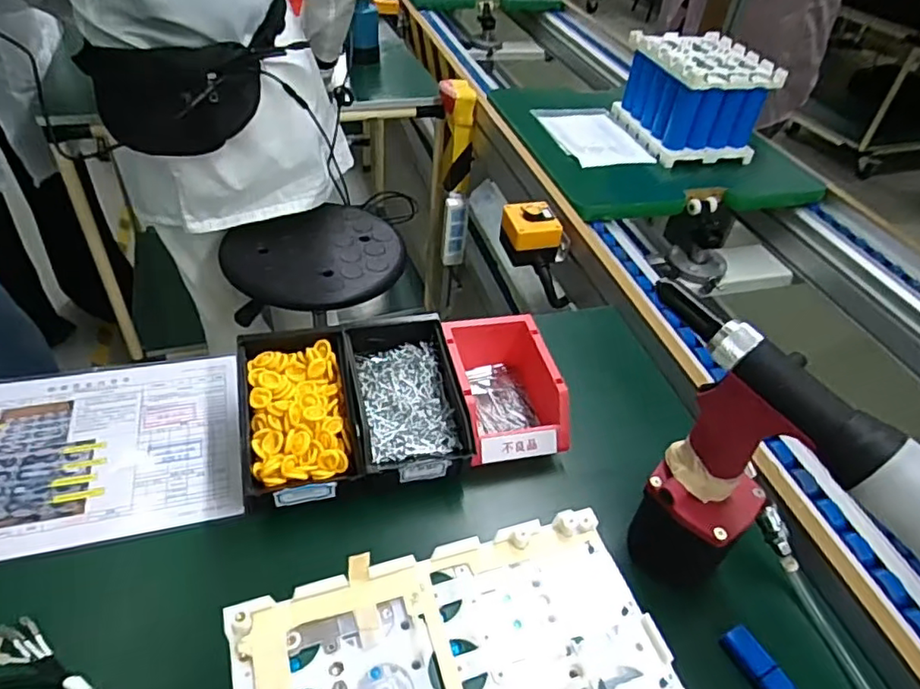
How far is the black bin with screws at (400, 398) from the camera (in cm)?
62.1
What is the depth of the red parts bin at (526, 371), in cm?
64.9
